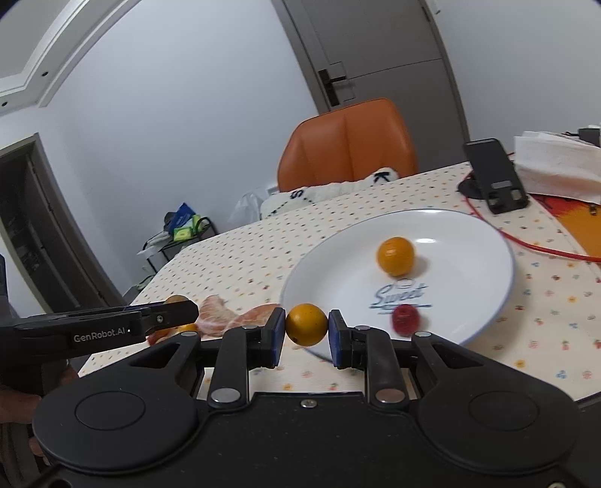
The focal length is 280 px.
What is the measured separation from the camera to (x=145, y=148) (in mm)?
1763

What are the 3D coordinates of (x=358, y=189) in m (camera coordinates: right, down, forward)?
(0.133, -0.161, 0.744)

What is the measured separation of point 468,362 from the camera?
6.9cm

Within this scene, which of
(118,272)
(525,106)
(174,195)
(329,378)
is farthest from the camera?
(118,272)

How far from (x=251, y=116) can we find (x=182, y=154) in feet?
1.908

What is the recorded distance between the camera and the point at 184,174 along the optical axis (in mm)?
1842

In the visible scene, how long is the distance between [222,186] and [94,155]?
1311 mm

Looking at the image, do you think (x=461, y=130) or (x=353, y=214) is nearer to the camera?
(x=353, y=214)

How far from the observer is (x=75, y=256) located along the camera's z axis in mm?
2102

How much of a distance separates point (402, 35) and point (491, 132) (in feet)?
2.490

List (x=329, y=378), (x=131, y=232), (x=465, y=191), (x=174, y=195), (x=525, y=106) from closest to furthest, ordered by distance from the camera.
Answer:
(x=329, y=378)
(x=465, y=191)
(x=525, y=106)
(x=174, y=195)
(x=131, y=232)

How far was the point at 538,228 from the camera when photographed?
23.3cm

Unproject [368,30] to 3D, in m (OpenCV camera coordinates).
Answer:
(0.344, -1.264, 1.237)

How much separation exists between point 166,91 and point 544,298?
2.136 metres

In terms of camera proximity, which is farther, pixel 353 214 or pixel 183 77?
pixel 183 77

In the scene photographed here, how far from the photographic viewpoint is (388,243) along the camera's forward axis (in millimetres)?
259

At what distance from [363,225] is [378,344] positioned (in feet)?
0.787

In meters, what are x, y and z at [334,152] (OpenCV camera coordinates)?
(0.080, -0.302, 0.845)

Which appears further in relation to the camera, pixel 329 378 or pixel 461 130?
pixel 461 130

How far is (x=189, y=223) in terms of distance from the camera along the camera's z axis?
1896 millimetres

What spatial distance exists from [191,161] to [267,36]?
0.992 metres

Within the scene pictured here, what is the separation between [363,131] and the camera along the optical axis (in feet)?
2.488

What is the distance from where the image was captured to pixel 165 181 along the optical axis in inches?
74.31
